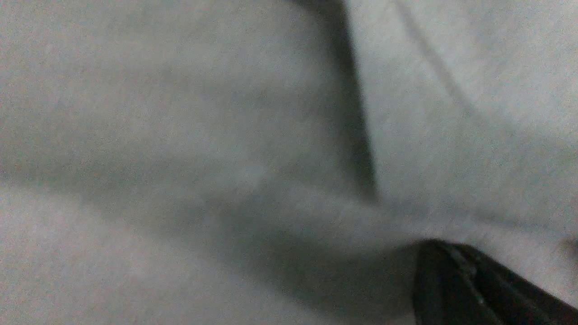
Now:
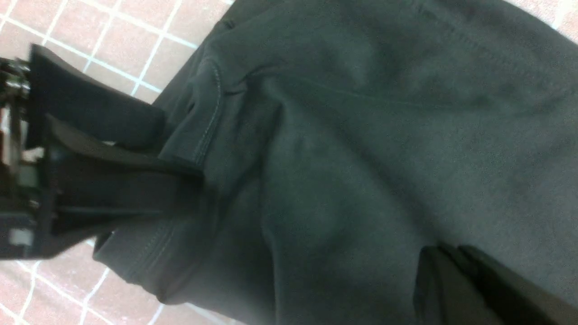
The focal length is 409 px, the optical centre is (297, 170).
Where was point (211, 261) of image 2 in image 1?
out of view
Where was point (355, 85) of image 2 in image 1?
out of view
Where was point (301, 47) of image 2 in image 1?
out of view
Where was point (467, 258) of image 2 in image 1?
on the gripper
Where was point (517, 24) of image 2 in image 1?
out of view
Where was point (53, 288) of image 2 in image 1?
out of view
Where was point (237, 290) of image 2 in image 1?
out of view
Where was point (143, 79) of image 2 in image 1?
out of view
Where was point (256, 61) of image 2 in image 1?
out of view
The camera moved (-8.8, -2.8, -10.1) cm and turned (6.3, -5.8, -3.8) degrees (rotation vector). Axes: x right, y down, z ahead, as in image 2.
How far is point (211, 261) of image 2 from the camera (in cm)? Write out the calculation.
Same point in image 1: out of view, so can't triangulate
Depth by eye ≈ 24.2 cm
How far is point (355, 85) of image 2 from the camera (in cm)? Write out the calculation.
Same point in image 1: out of view, so can't triangulate
Depth by eye ≈ 24.0 cm
